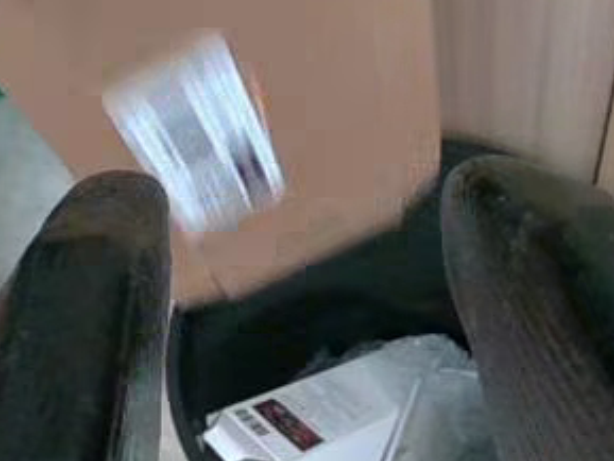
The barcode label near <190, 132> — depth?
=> 296 millimeters from the camera.
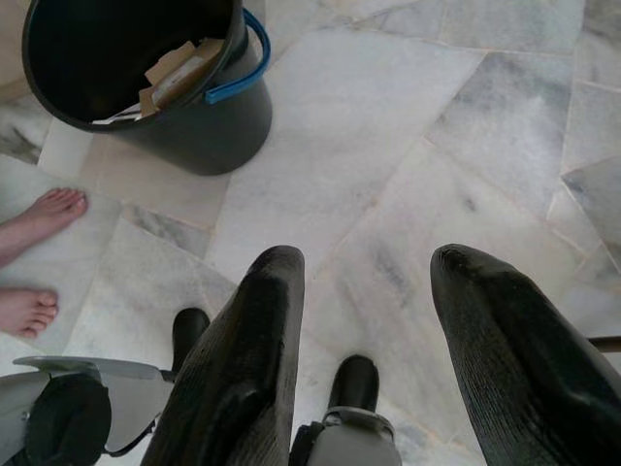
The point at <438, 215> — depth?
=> 656 millimeters from the camera.
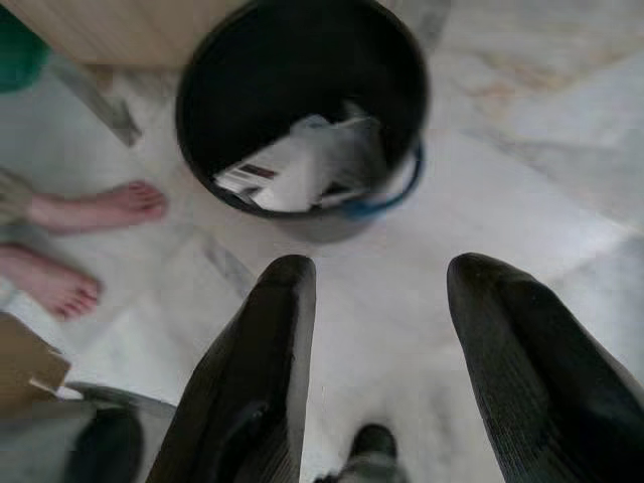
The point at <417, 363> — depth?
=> 638 millimeters from the camera.
